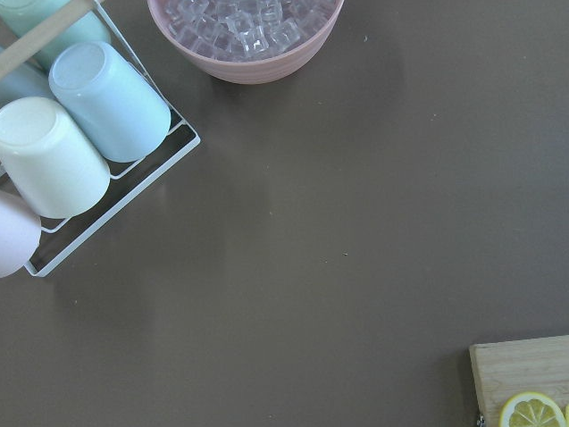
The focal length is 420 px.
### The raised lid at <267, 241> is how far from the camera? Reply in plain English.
No raised lid in view, so I can't say.

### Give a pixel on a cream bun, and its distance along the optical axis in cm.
I'd need a view that shows the cream bun, and this one doesn't.

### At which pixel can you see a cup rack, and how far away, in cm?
<116, 203>, 45.0 centimeters

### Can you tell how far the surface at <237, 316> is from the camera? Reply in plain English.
From where the picture was taken, the surface at <237, 316> is about 41.8 centimeters away.

